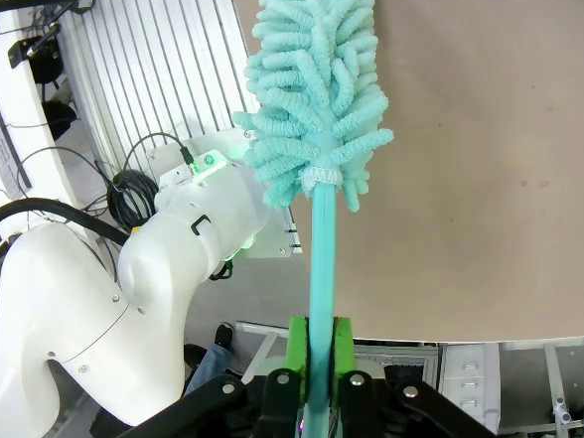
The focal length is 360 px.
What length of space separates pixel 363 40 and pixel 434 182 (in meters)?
0.235

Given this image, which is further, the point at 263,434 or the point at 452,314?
the point at 452,314

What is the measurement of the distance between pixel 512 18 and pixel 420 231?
240mm

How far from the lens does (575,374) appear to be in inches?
48.31

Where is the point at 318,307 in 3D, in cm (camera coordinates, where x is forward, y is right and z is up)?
(13.4, 1.0, -3.3)

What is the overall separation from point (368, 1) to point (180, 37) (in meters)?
0.467

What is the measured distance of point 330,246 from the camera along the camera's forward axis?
0.451 ft

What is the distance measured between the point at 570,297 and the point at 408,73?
0.314 meters

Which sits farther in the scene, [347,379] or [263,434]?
[347,379]

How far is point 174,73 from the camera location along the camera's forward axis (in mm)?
558

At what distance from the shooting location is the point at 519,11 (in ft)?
0.750

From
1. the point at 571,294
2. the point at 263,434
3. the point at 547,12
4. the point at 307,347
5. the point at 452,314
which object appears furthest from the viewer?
the point at 452,314

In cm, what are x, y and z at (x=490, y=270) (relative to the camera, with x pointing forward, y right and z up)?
(36.5, 22.3, -5.6)

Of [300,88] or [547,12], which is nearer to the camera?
[300,88]

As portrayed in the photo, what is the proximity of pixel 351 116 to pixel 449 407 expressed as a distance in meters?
0.107

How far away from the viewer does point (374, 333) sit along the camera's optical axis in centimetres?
48.4

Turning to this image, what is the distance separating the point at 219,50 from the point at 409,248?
1.286ft

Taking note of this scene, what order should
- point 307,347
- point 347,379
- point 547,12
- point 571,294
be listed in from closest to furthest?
point 347,379 → point 307,347 → point 547,12 → point 571,294

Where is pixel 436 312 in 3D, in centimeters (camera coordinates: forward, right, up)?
(42.3, 18.3, -11.6)

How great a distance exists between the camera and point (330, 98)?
0.451 feet

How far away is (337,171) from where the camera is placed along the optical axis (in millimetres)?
138

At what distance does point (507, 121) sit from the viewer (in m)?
0.284

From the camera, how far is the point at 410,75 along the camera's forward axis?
0.302 m
